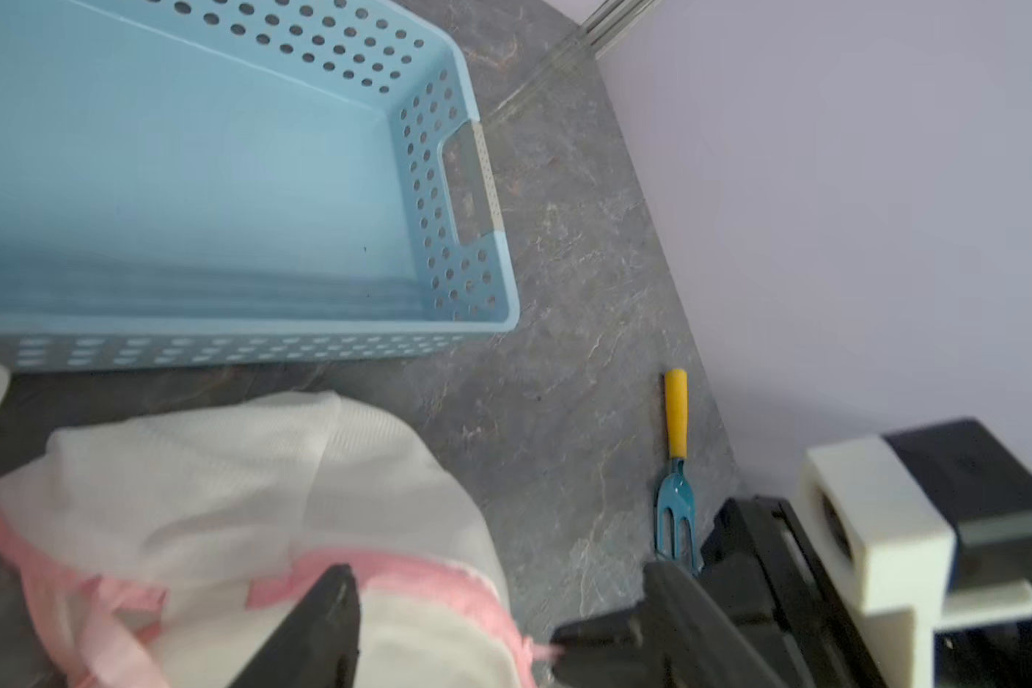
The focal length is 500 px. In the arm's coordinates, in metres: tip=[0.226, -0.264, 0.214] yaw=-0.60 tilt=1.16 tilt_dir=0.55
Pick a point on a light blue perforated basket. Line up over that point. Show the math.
Light blue perforated basket: at (130, 136)
Going straight down, the gripper lands at: (276, 600)
Error right in the picture ≈ -0.088 m
Error up in the picture ≈ 0.203 m
Picture right, in the arm's axes = (cos(yaw), sin(yaw)) = (cos(-0.60), sin(-0.60)) = (0.825, -0.565)
Picture up, in the arm's axes = (-sin(yaw), cos(yaw)) = (0.565, 0.825)
Move = error right × picture right + error up × picture up = -0.088 × (0.825, -0.565) + 0.203 × (0.565, 0.825) = (0.042, 0.217) m
Target = tip + move = (0.226, -0.264) + (0.042, 0.217) = (0.268, -0.047) m
Length of the move = √(0.042² + 0.217²) = 0.221 m
Lined up before moving (within 0.02 m)? 0.221 ≥ 0.02, so no
